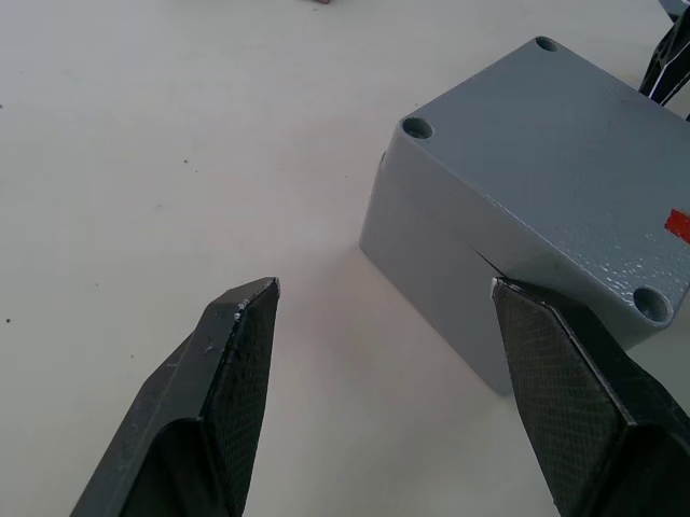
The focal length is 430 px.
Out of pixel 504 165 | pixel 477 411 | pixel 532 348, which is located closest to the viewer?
pixel 532 348

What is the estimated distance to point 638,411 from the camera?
0.175 ft

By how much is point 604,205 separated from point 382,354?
0.072 m

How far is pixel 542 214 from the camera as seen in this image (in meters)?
0.091

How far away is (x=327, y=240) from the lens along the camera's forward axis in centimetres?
15.0

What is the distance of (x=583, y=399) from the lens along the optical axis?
60 millimetres

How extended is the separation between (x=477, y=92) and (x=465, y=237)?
0.036 metres

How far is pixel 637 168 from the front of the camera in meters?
0.105

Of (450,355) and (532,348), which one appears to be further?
(450,355)

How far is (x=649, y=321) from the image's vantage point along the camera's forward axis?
0.261 ft

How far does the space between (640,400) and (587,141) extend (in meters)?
0.076

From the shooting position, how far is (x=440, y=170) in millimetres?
97

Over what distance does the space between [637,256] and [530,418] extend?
4.2cm

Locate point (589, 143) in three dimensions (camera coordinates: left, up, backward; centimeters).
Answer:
(-6.3, 2.9, -10.8)

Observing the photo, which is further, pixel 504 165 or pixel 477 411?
pixel 477 411

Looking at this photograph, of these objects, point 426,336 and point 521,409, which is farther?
point 426,336

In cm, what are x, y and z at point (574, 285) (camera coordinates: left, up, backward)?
(-4.7, -0.6, -8.7)

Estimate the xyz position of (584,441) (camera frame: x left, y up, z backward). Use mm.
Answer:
(-34, -27, -60)

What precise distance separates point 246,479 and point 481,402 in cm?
8.1

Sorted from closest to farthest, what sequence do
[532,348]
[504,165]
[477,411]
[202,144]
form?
1. [532,348]
2. [504,165]
3. [477,411]
4. [202,144]

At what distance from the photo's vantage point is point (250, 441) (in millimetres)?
71

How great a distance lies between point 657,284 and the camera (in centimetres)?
8.5

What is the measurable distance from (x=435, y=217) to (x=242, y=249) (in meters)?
0.068
